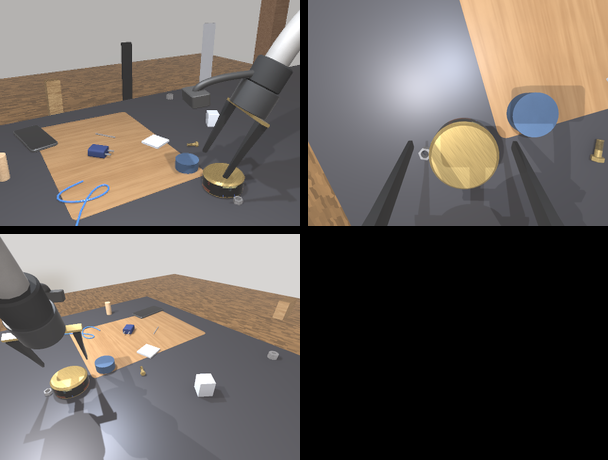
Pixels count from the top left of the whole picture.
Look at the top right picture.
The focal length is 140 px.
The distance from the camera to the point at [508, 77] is 186 millimeters.
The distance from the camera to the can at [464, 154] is 165 millimeters.
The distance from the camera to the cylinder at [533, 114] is 168 millimeters.
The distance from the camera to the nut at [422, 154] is 198 millimeters.
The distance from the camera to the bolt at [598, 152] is 187 millimeters.
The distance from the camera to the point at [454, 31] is 181 millimeters.
